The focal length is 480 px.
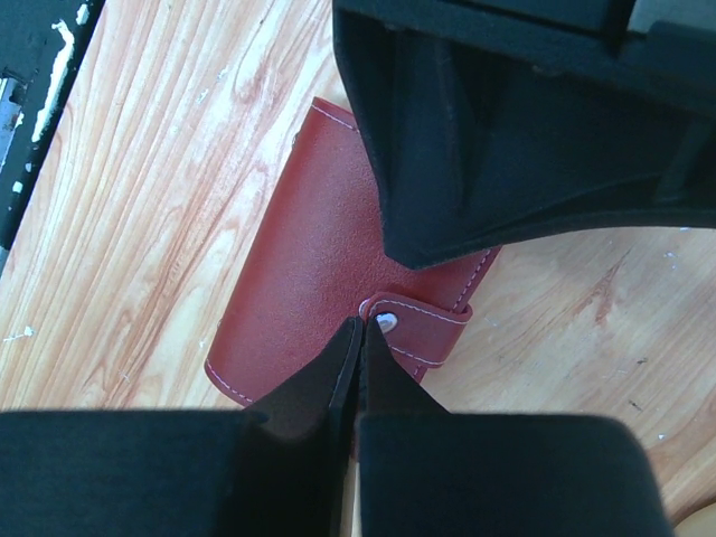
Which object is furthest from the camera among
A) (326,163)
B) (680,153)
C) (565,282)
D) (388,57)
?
(565,282)

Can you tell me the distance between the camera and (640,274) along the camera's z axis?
0.165 metres

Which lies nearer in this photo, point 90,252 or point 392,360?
point 392,360

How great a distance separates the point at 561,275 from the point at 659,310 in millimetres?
38

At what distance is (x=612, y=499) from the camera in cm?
2.9

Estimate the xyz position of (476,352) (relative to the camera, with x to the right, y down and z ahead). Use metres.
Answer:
(0.045, 0.032, 0.182)

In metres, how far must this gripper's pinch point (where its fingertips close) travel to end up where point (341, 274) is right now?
0.018

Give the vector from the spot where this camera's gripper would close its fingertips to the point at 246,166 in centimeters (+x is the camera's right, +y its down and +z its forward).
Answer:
(-4.1, -5.6, 2.7)

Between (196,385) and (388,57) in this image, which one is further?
(196,385)

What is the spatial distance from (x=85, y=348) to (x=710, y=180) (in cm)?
22.3

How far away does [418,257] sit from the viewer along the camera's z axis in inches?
5.09

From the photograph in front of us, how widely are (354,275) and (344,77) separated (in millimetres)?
68

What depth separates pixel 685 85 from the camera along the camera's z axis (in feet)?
0.164

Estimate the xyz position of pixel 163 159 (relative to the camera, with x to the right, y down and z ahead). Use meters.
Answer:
(-0.071, -0.040, 0.180)

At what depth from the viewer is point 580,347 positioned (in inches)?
6.92

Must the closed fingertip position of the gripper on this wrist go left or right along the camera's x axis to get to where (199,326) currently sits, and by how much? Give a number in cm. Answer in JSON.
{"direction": "left", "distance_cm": 6.5}

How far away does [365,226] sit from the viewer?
145 millimetres

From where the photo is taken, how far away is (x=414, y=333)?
5.90 inches

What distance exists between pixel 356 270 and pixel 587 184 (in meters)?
0.079

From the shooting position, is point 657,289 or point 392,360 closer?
point 392,360

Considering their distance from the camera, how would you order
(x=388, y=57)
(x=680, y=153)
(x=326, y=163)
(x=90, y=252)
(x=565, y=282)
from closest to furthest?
(x=680, y=153), (x=388, y=57), (x=326, y=163), (x=565, y=282), (x=90, y=252)

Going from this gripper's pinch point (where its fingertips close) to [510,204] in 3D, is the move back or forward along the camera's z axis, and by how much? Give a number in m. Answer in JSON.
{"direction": "back", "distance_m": 0.052}

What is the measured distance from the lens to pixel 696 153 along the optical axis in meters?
0.062

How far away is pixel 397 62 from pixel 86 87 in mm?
136

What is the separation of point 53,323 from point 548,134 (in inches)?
8.21

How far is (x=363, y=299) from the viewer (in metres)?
0.150

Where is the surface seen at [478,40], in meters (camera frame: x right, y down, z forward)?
(0.017, -0.032, 0.066)
